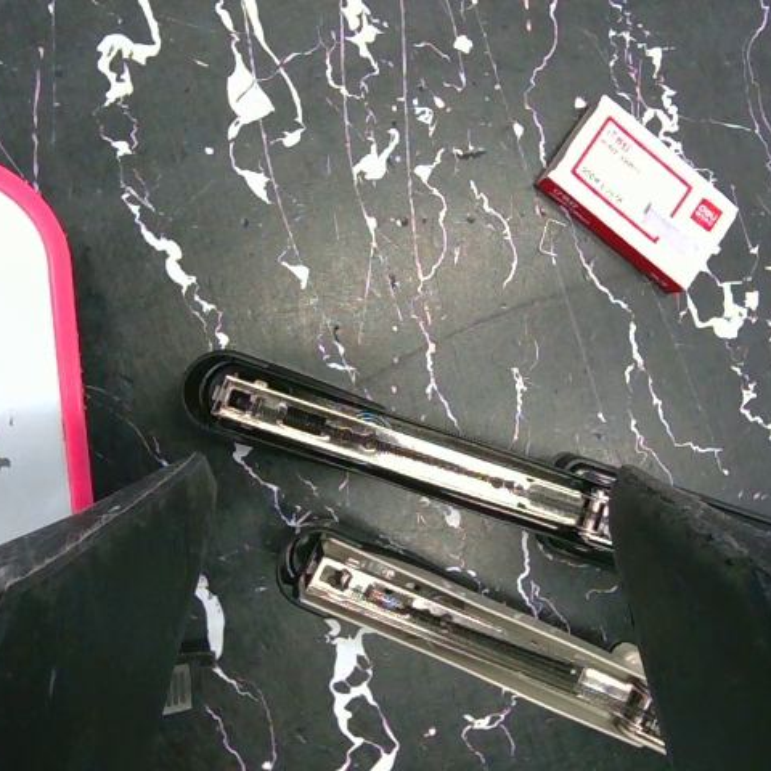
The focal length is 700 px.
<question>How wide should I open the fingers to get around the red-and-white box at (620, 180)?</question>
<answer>Around 4.2 cm, I'd say.</answer>
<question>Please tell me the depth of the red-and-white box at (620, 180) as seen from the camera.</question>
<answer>It's roughly 25.3 cm from the lens.</answer>
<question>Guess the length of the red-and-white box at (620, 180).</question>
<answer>Somewhere around 6.9 cm.</answer>
